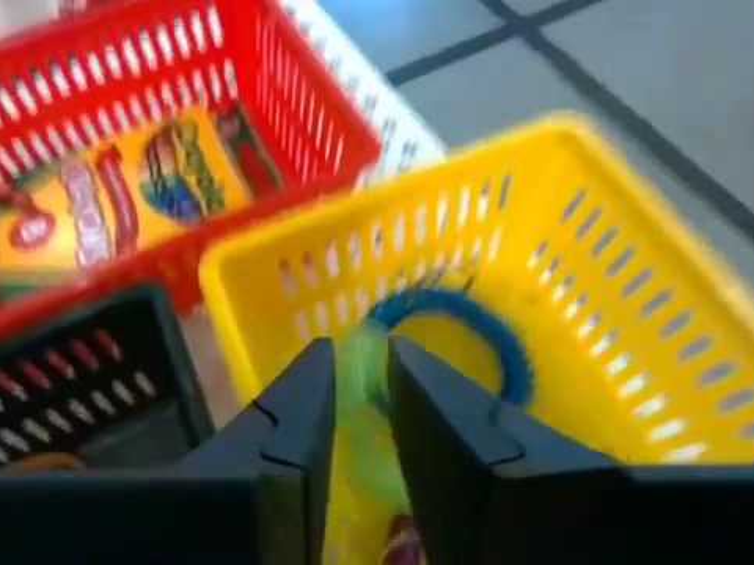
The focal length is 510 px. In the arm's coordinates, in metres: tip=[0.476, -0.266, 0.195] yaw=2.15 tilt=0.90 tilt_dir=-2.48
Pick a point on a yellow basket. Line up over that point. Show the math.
Yellow basket: pixel (608, 298)
Spot straight below the gripper: (375, 423)
Offset right in the picture ≈ 0.070 m
Offset up in the picture ≈ 0.033 m
Picture right, in the arm's axes = (cos(yaw), sin(yaw)) = (cos(2.15), sin(2.15)) = (-0.547, 0.837)
Picture up, in the arm's axes = (-sin(yaw), cos(yaw)) = (-0.837, -0.547)
Move = offset right × picture right + offset up × picture up = 0.070 × (-0.547, 0.837) + 0.033 × (-0.837, -0.547) = (-0.066, 0.041) m
New position = tip + move = (0.476, -0.266) + (-0.066, 0.041) = (0.410, -0.225) m
Length of the move = √((-0.066)² + 0.041²) = 0.078 m
Already lined up (within 0.02 m)? 0.078 ≥ 0.02, so no
